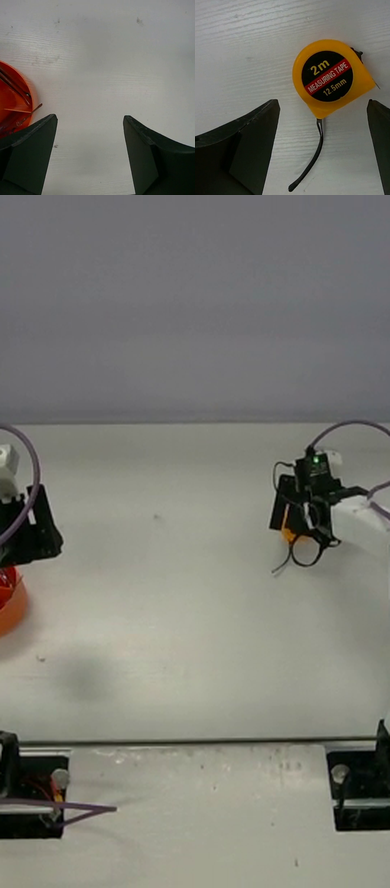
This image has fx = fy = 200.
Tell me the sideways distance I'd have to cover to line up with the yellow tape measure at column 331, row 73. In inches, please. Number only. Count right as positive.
+0.3
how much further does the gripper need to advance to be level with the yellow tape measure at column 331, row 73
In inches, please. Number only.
0.8
